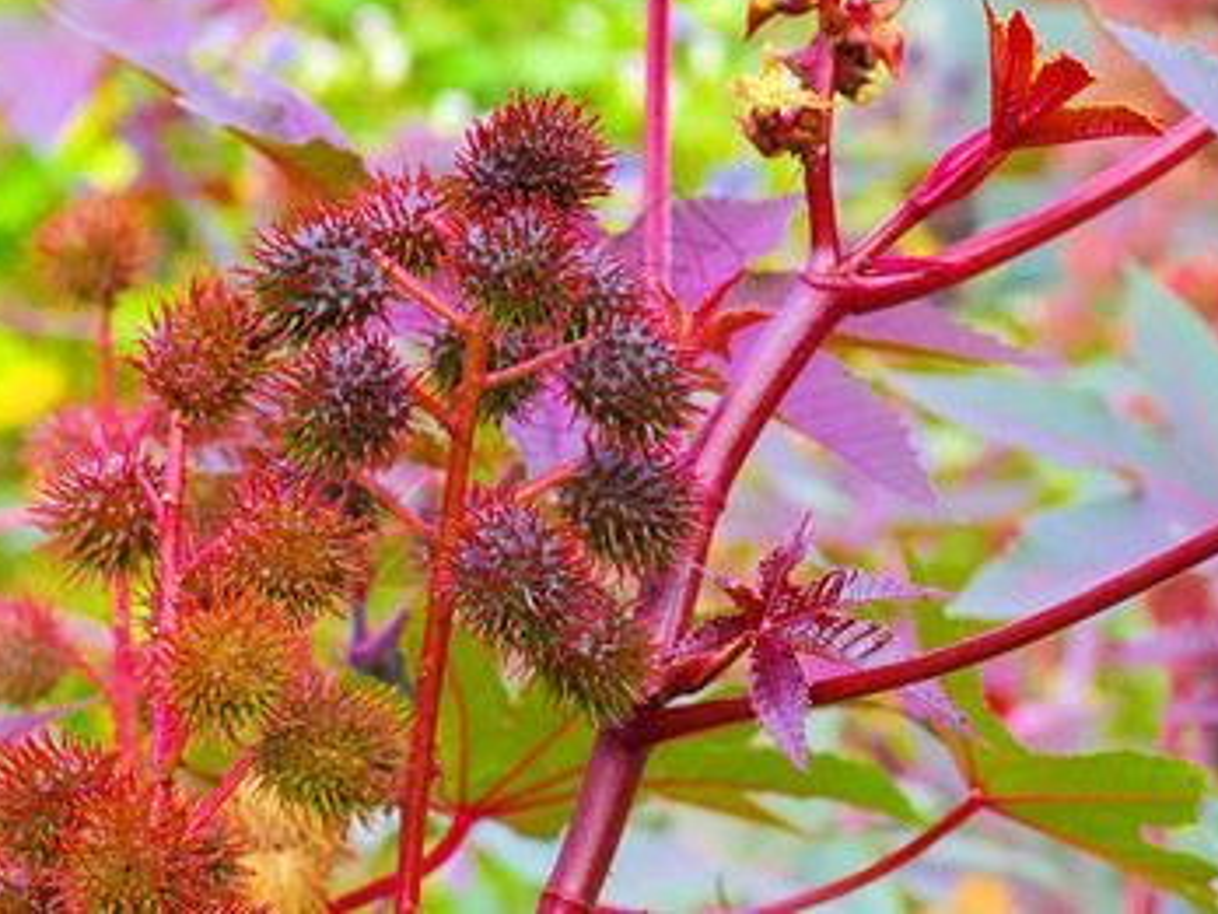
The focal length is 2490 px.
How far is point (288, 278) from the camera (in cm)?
42.8
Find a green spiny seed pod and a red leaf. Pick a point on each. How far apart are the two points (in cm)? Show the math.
Green spiny seed pod: pixel (288, 544), depth ≈ 41.9 cm
Red leaf: pixel (1048, 92), depth ≈ 43.3 cm
Difference across the image ≈ 15.2 cm
Depth difference = 43.3 − 41.9 = 1.4 cm
Straight-line distance = √(difference across the image² + depth difference²) = √(15.2² + 1.4²) = 15.3 cm
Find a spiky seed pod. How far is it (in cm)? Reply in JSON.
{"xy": [533, 155], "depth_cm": 43.3}
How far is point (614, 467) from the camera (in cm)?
42.9
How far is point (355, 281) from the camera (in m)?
0.425
